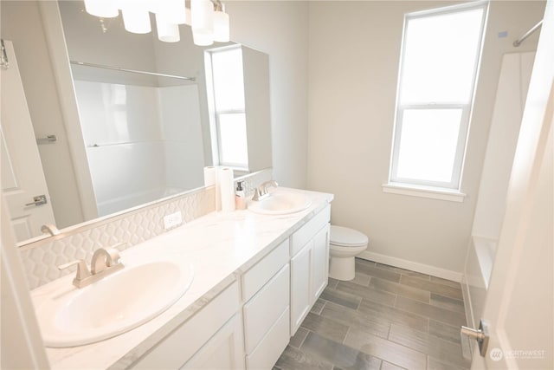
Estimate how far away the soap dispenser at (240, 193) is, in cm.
182.8
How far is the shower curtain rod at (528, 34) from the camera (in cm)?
178.9
